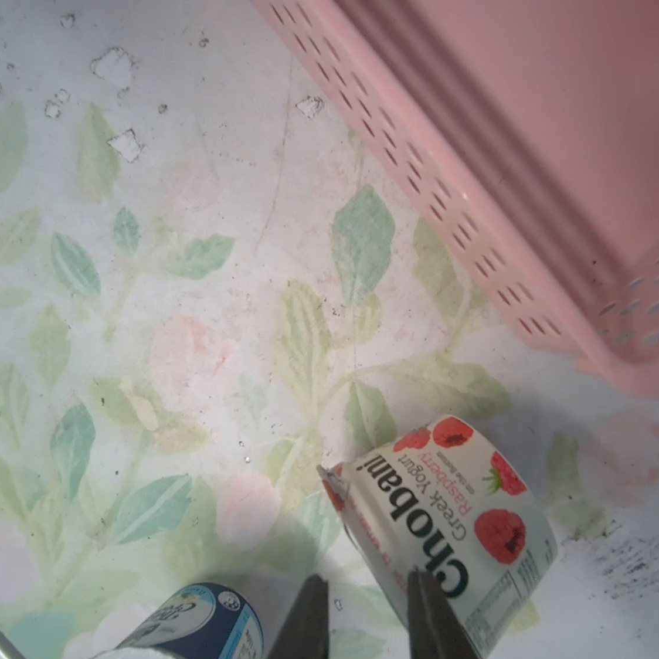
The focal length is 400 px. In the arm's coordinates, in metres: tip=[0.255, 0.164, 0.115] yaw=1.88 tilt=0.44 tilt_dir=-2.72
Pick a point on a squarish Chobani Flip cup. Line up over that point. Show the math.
Squarish Chobani Flip cup: pixel (437, 506)
Going straight down, the gripper lands at: (371, 465)
Error right in the picture ≈ 0.022 m
Error up in the picture ≈ 0.009 m (measured parallel to the ground, though from here the point appears below the landing spot)
Picture right, in the arm's axes = (cos(yaw), sin(yaw)) = (cos(1.88), sin(1.88)) = (-0.304, 0.953)
Picture up, in the arm's axes = (-sin(yaw), cos(yaw)) = (-0.953, -0.304)
Move = error right × picture right + error up × picture up = 0.022 × (-0.304, 0.953) + 0.009 × (-0.953, -0.304) = (-0.015, 0.018) m
New position = tip + move = (0.255, 0.164) + (-0.015, 0.018) = (0.240, 0.182) m
Distance to move = √((-0.015)² + 0.018²) = 0.023 m
Lined up before moving (within 0.02 m)? 0.023 ≥ 0.02, so no
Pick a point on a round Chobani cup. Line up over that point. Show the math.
Round Chobani cup: pixel (191, 658)
Going straight down, the gripper lands at: (371, 465)
Error right in the picture ≈ -0.065 m
Error up in the picture ≈ -0.054 m
Picture right, in the arm's axes = (cos(yaw), sin(yaw)) = (cos(1.88), sin(1.88)) = (-0.304, 0.953)
Picture up, in the arm's axes = (-sin(yaw), cos(yaw)) = (-0.953, -0.304)
Move = error right × picture right + error up × picture up = -0.065 × (-0.304, 0.953) + (-0.054) × (-0.953, -0.304) = (0.071, -0.046) m
New position = tip + move = (0.255, 0.164) + (0.071, -0.046) = (0.326, 0.118) m
Distance to move = √(0.071² + (-0.046)²) = 0.085 m
Lined up before moving (within 0.02 m)? 0.085 ≥ 0.02, so no
